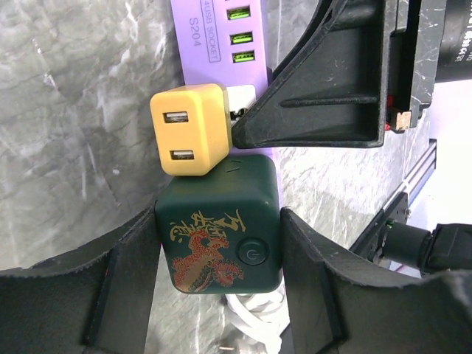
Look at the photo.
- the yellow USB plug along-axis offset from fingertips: 1 inch
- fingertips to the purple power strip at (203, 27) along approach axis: 3 inches
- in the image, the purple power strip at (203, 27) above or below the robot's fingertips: above
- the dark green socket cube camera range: 5 inches
